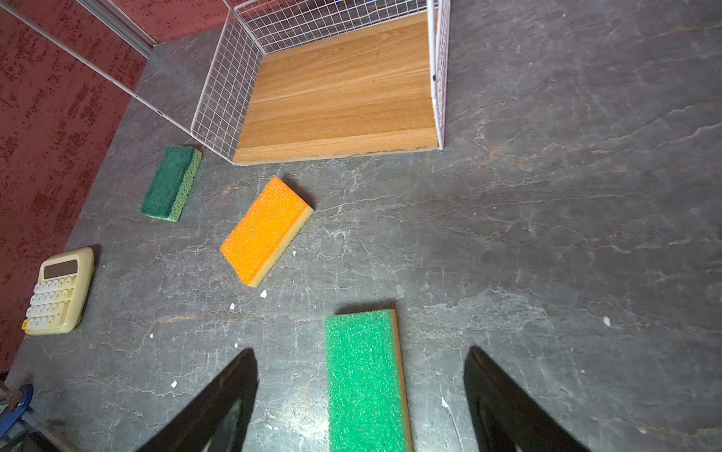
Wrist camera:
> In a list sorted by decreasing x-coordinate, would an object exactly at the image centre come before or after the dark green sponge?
before
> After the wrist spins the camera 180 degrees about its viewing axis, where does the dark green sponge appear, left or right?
right
